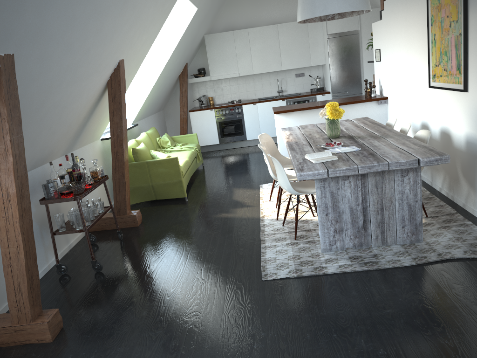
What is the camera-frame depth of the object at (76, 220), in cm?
374.2
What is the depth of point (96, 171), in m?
4.140
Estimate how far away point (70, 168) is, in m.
4.096
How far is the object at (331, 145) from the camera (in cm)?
385.3
